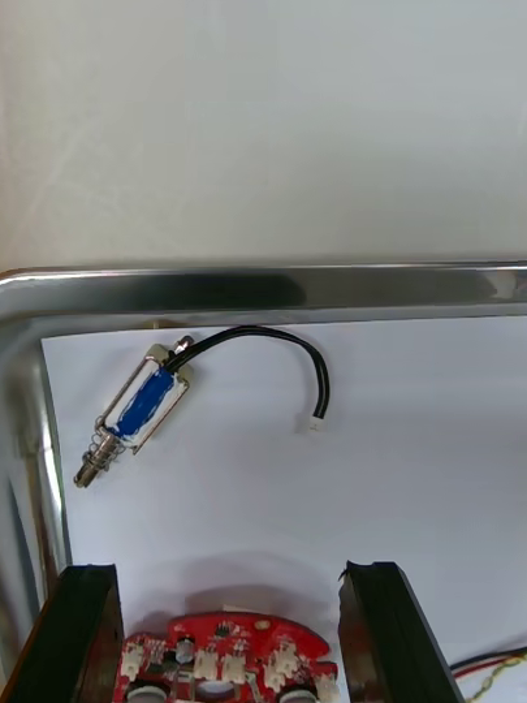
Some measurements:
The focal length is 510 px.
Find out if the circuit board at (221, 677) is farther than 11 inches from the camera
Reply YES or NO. NO.
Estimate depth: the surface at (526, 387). The surface at (526, 387) sits about 8 inches away.
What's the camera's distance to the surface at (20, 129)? 5 inches or so.
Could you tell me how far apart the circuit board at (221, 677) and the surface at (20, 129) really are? About 8 inches.
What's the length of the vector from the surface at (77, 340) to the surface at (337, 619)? Just about 6 inches.
